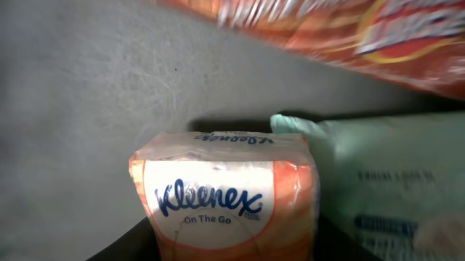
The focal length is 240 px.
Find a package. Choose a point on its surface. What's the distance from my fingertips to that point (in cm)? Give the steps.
Where the fingertips would meet: pixel (231, 214), depth ≈ 9.5 cm
Package: pixel (227, 183), depth ≈ 6.1 cm
Ahead = object depth - fingertip depth = 6.1 - 9.5 = -3.4 cm
Right of the fingertips ≈ -0.1 cm
Down from the fingertips ≈ -2.0 cm
Straight-line distance = √(ahead² + right² + down²) = √((-3.4)² + (-0.1)² + (-2.0)²) = 3.9 cm
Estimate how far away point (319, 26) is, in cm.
8.0
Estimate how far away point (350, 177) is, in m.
0.080
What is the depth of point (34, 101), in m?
0.100
